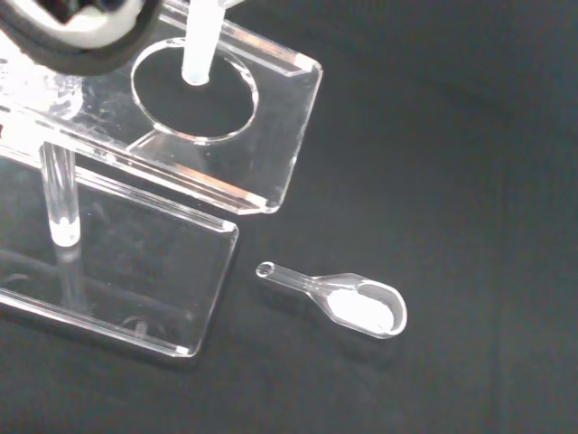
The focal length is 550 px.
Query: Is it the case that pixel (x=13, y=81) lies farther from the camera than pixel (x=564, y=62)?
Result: no
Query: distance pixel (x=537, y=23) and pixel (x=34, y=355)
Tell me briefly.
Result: Looks like 56.8 cm.
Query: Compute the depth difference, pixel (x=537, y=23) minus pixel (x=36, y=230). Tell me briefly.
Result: Estimated 25.4 cm.
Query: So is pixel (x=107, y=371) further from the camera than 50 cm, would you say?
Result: no
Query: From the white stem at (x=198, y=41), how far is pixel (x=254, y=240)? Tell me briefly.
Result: Roughly 20.4 cm.
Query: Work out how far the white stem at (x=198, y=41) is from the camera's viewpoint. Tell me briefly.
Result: Its depth is about 19.0 cm.
